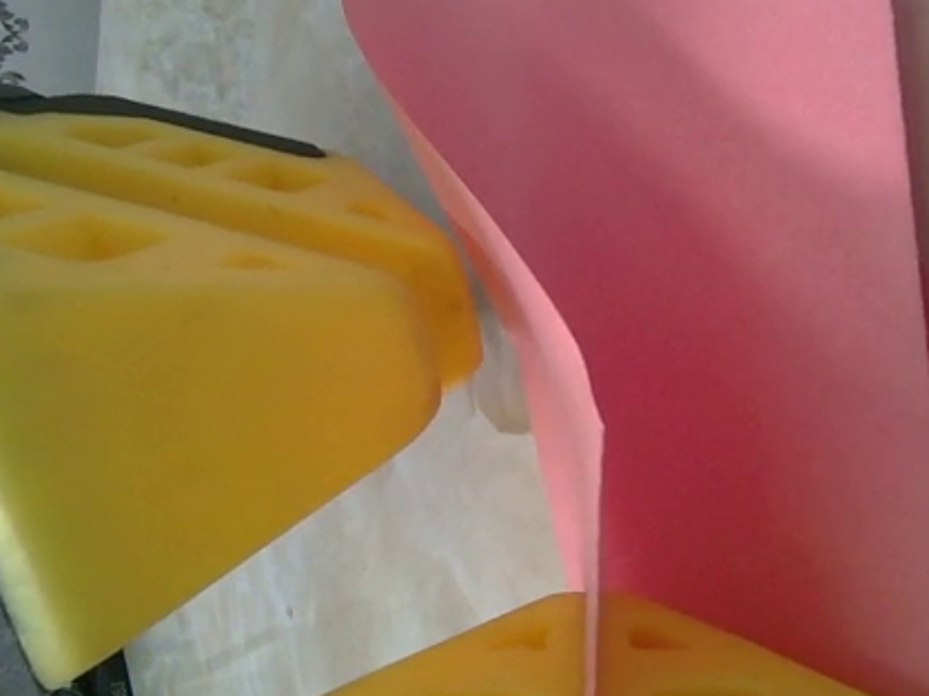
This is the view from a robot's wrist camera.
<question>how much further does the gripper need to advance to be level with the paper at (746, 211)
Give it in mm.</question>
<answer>15 millimeters</answer>
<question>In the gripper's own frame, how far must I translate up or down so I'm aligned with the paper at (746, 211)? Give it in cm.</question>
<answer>4.3 centimeters up</answer>
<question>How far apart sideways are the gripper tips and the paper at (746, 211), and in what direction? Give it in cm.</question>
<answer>1.5 centimeters to the right</answer>
